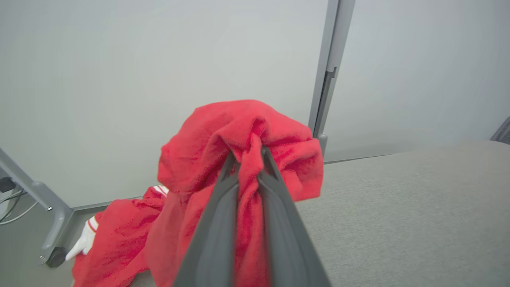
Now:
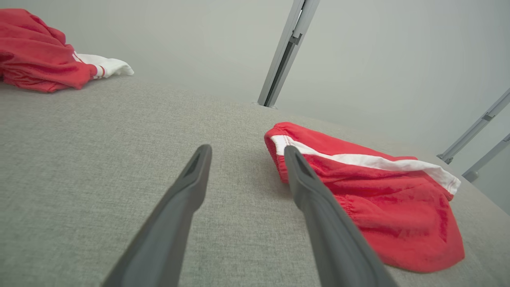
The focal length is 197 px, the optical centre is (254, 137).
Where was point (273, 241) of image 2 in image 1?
out of view
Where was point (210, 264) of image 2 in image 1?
out of view
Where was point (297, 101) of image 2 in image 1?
[344, 123]
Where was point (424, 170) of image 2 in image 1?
out of view
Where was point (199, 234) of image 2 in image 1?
out of view
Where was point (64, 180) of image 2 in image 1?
out of view
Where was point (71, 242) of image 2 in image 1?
out of view
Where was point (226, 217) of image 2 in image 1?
out of view
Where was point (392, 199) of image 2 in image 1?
out of view
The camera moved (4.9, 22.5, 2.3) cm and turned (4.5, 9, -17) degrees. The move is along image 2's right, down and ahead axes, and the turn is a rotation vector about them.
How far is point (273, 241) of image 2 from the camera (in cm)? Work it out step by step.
Match in image 1: out of view, so can't triangulate
Depth by eye ≈ 17.4 cm
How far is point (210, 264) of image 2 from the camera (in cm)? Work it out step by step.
Match in image 1: out of view, so can't triangulate
Depth by eye ≈ 14.6 cm
